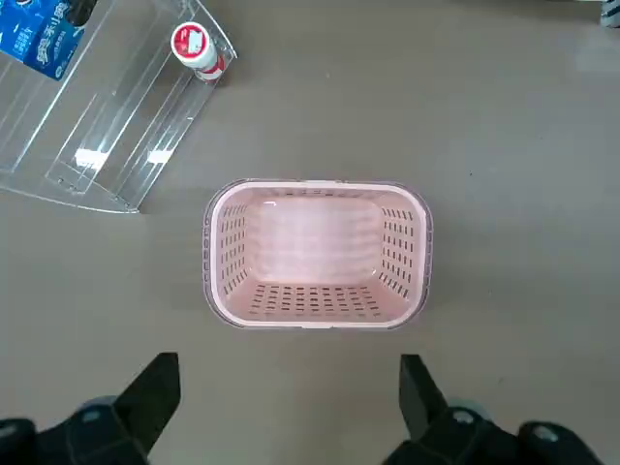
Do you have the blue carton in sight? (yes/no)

Yes

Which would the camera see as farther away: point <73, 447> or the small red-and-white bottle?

The small red-and-white bottle

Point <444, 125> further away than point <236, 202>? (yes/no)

Yes

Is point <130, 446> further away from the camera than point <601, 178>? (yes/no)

No

